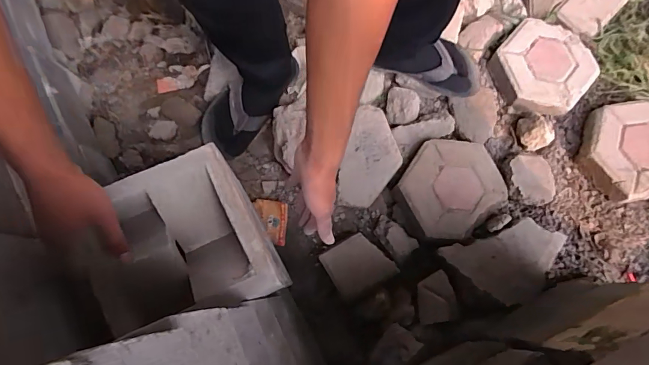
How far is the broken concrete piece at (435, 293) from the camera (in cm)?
75.6
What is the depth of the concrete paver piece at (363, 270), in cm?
75.6
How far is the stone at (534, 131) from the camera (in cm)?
82.5
